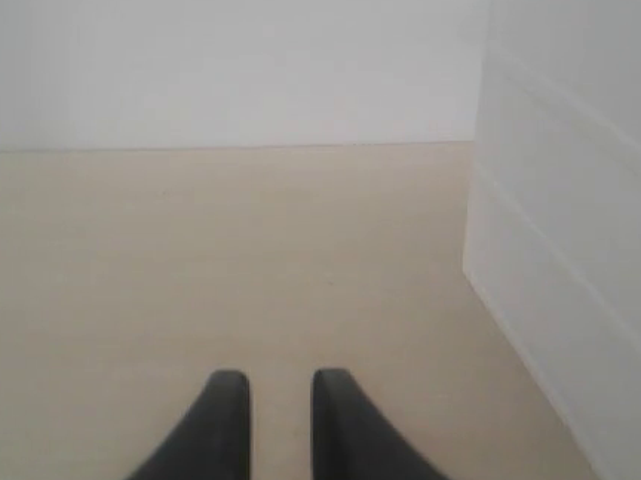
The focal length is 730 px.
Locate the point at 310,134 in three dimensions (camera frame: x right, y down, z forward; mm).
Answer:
(-7, -79, 545)

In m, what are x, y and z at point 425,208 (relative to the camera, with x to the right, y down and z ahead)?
(0.064, -0.019, 0.451)

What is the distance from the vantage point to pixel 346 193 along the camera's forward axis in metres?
0.471

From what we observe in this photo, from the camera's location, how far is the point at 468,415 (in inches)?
11.56

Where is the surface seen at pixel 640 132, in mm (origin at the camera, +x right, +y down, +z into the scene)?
(96, -32, 227)

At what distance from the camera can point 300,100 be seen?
53.1 centimetres

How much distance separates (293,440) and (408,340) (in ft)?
0.268

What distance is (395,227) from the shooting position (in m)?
0.431

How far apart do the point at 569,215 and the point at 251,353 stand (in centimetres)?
14.6

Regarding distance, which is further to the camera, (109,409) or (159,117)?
(159,117)

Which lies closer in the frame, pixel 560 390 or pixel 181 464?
pixel 181 464

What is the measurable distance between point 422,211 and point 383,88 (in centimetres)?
12.4

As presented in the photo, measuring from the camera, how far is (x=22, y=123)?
0.535 m

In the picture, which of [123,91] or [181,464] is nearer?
[181,464]

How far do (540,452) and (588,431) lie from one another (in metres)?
0.019

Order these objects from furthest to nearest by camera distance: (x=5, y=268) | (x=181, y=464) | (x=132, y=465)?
(x=5, y=268) → (x=132, y=465) → (x=181, y=464)

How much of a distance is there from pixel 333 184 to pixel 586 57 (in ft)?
0.805

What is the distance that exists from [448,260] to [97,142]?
29.1 centimetres

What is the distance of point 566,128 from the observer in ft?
0.888

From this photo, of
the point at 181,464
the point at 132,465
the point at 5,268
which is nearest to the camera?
the point at 181,464

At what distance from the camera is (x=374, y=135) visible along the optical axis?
21.54 inches

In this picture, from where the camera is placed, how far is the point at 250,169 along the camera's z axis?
50.6cm

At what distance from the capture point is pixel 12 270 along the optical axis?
392 mm
